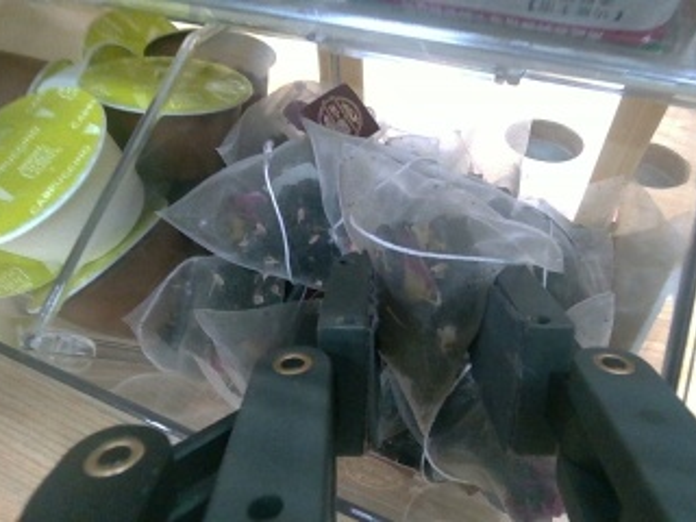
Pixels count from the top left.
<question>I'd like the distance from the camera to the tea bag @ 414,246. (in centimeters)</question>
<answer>9.3 centimetres.</answer>
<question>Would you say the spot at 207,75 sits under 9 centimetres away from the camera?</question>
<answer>Nope.</answer>
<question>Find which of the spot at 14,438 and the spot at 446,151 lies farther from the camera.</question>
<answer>The spot at 14,438.</answer>
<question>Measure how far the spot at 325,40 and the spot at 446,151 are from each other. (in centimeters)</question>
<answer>6.3 centimetres.</answer>
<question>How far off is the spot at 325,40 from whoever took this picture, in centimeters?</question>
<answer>10.2 centimetres.</answer>
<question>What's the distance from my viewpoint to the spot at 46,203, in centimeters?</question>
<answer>12.2 centimetres.</answer>
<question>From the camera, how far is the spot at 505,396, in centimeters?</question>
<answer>7.9 centimetres.</answer>
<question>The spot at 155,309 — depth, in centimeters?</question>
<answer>14.3 centimetres.</answer>
